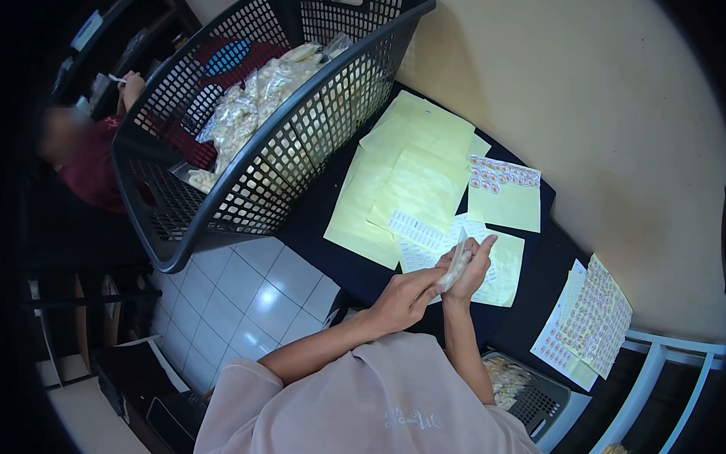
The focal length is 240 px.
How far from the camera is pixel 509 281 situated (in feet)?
1.504

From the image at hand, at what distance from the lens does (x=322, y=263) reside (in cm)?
51.3

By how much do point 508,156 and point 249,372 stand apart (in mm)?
703

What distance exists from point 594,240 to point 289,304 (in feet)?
5.227

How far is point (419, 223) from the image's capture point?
49.4 cm

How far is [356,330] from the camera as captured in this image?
0.333 metres

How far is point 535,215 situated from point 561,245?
0.168m

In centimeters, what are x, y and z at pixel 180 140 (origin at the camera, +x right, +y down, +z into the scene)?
(-45.1, -21.7, 42.9)

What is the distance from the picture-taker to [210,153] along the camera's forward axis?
1.764ft

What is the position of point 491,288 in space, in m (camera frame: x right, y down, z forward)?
(0.283, 0.134, 0.457)

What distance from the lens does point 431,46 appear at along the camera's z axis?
0.375 metres

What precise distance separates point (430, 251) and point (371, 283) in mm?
144

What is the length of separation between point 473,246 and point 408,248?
172 millimetres

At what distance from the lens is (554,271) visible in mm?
496

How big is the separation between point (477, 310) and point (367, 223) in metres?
0.315

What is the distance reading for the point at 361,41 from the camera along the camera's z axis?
0.221 m

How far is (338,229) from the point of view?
0.504m

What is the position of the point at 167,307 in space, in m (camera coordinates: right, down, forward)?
(-1.748, 0.674, 1.484)
